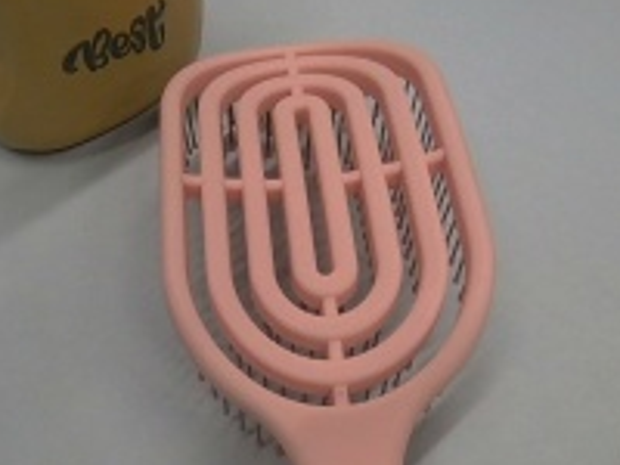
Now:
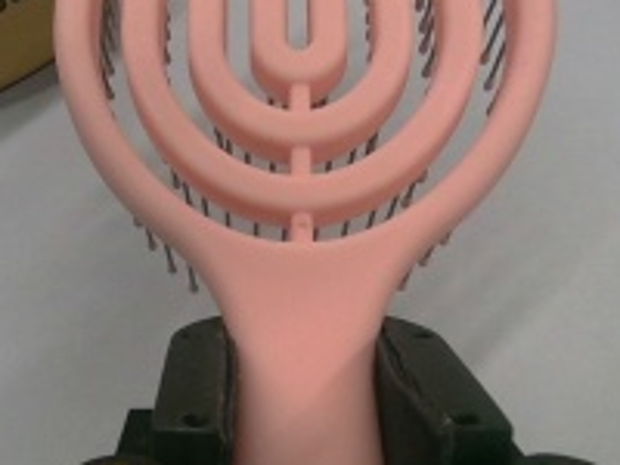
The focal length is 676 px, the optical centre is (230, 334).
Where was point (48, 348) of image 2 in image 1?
[131, 386]
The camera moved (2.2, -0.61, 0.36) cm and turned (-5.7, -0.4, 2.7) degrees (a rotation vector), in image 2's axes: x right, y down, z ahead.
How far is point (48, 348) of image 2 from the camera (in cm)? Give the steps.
In image 1: (131, 386)
Lens distortion: small
With the camera's turn undone = (131, 386) rotated by (5.7, 0.4, -2.7) degrees = (137, 323)
Disparity in x = 137 - 48 = 89 px
Pixels from centre = 137 - 230 = -93 px
Depth = (focal length * move right - pixels from centre * move ahead) / disparity = (676 * 2.2 - (-93) * 0.36) / 89 = (1487.2 - (-33.48)) / 89 = 1520.68 / 89 = 17.1 cm
